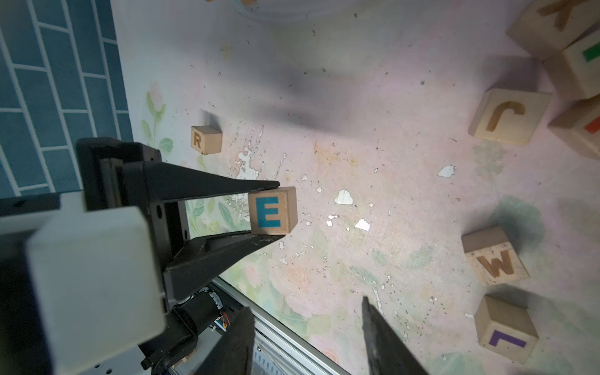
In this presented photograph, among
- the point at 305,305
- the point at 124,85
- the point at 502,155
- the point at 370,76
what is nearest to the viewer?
the point at 502,155

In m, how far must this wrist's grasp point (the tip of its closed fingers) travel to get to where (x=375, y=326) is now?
0.032

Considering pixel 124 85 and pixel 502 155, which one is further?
pixel 124 85

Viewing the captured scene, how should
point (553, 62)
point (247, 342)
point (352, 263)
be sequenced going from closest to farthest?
point (247, 342), point (553, 62), point (352, 263)

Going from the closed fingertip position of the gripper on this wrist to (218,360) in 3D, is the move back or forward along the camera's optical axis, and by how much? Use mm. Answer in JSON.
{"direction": "back", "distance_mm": 30}

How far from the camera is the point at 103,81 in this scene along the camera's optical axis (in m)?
0.414

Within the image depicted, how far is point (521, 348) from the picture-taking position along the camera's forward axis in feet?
0.545

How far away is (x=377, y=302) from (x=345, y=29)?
0.902ft

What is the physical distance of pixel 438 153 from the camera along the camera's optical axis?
0.184 metres

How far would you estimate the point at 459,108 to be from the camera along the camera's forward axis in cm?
16.9

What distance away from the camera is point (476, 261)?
166 mm

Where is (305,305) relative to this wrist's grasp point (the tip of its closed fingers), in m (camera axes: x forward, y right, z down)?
(0.223, 0.002, 0.106)

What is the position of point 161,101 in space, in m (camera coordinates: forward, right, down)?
(0.365, -0.246, -0.150)

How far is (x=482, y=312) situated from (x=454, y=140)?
5.78 inches

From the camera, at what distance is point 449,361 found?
229 millimetres

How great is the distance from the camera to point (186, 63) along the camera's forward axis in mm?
313

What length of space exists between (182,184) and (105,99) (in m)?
0.494

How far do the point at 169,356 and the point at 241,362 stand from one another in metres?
0.386

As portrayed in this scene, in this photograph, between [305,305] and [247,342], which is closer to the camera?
[247,342]

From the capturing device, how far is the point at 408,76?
18.0 centimetres

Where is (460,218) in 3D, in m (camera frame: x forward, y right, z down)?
(0.189, 0.141, 0.021)

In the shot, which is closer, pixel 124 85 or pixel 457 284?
pixel 457 284

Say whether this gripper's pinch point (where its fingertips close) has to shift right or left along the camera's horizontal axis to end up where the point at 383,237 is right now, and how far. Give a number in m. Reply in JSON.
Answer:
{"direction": "right", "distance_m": 0.086}

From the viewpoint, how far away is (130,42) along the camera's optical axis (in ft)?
1.209

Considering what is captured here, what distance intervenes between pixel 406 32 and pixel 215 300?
0.475 meters

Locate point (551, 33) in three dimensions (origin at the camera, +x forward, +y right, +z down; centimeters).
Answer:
(11.8, 13.9, -8.5)

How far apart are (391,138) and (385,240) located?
10.1cm
